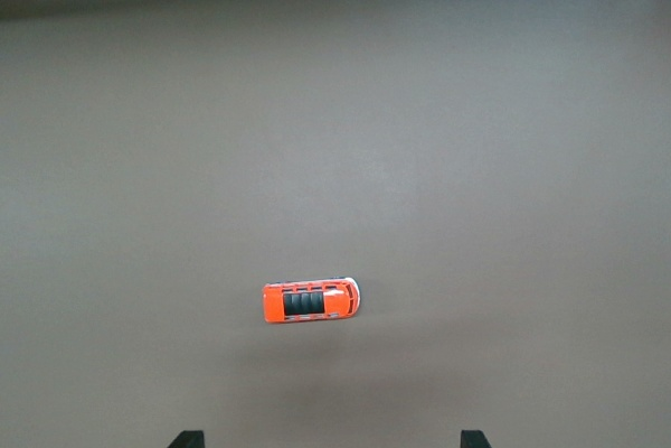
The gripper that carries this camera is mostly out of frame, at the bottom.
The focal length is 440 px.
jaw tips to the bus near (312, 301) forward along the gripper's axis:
37.8cm
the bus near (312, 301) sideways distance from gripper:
5.1cm left
